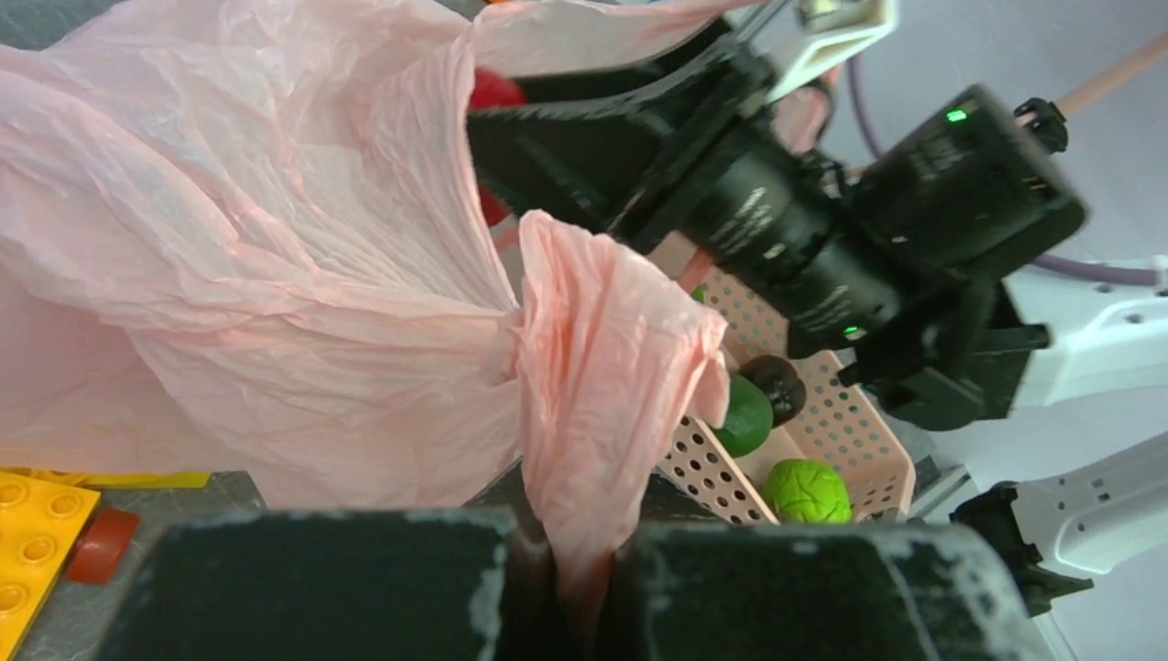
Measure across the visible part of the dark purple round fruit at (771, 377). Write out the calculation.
Actual size ≈ 5.8 cm
Endpoints: (757, 357), (797, 415)
Size in pixels = √((797 − 757)² + (415 − 357)²) = 70 px
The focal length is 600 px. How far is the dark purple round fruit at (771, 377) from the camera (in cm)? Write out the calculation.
Distance = focal length × actual size / size in pixels = 600 × 5.8 / 70 = 49.7 cm
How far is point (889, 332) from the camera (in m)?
0.275
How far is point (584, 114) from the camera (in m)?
0.218
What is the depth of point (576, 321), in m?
0.091
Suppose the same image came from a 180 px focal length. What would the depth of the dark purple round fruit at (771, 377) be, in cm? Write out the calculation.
Distance = focal length × actual size / size in pixels = 180 × 5.8 / 70 = 14.9 cm
